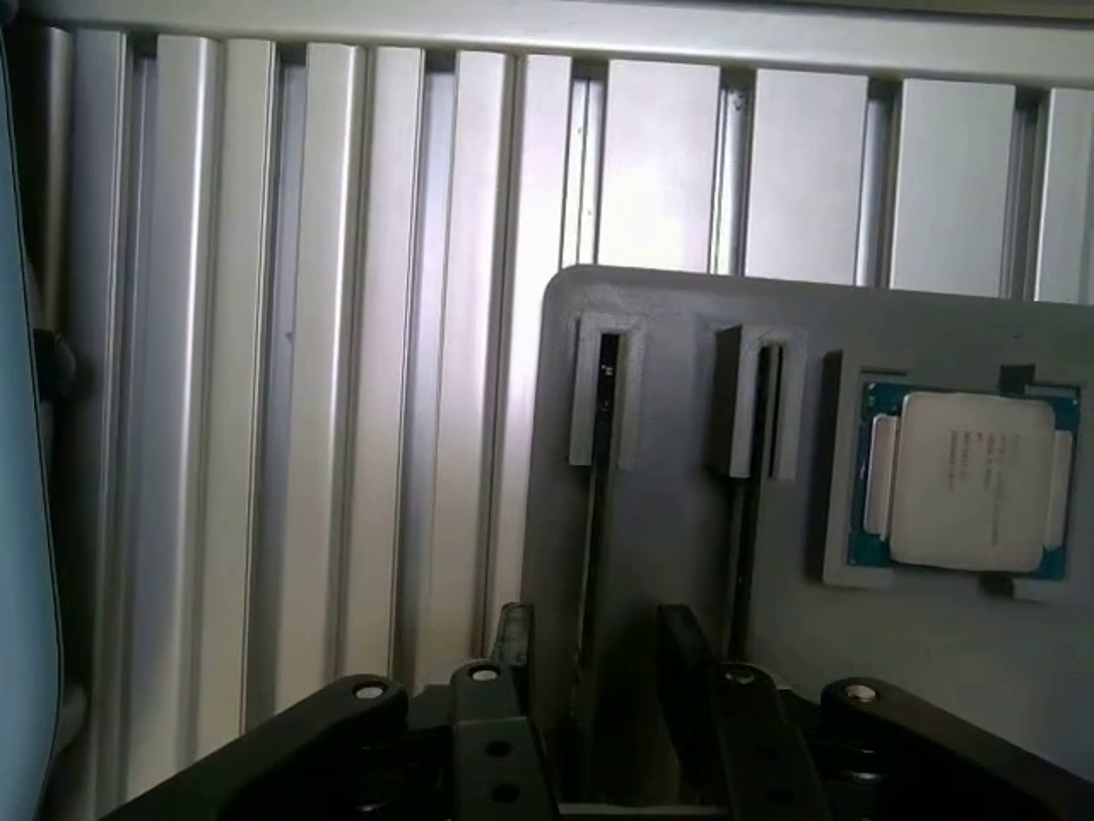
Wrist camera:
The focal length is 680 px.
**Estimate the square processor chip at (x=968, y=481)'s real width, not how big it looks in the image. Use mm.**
About 51 millimetres.

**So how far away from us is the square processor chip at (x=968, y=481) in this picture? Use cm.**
About 15.9 centimetres.

